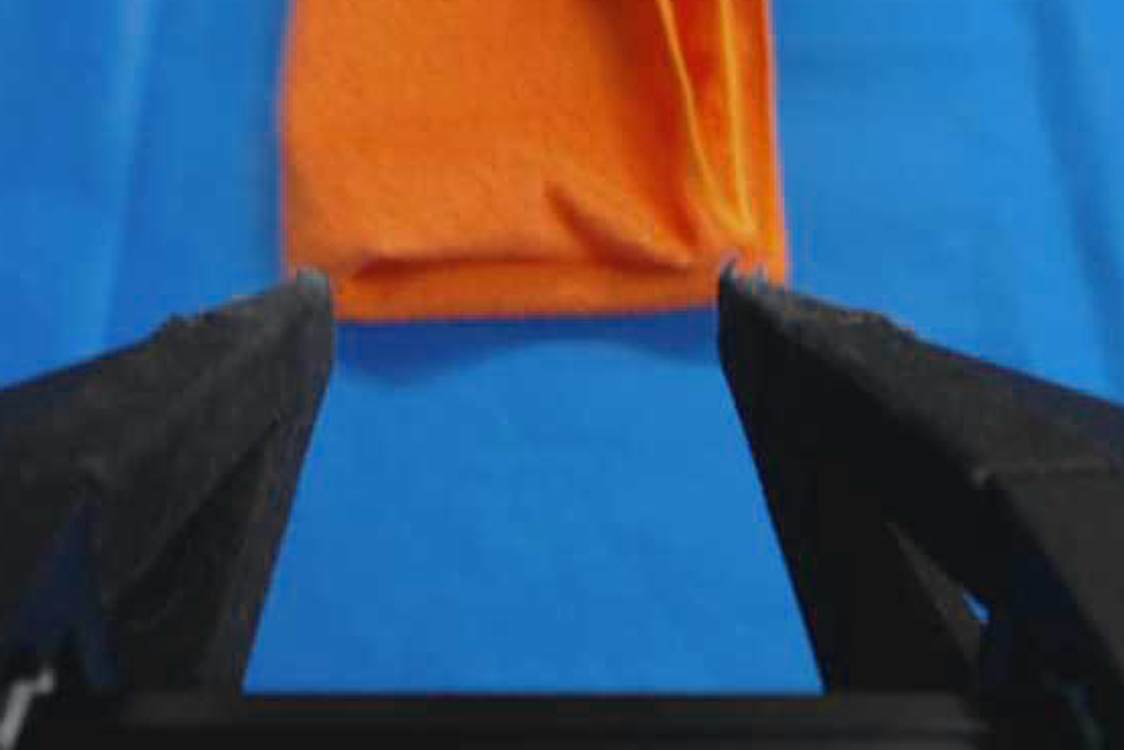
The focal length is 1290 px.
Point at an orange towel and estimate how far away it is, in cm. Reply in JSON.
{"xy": [529, 129], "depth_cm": 38.9}
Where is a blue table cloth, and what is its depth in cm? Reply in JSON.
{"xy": [529, 511], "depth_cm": 34.2}
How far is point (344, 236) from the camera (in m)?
0.361
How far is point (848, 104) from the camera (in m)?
0.383
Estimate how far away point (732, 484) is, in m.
0.337
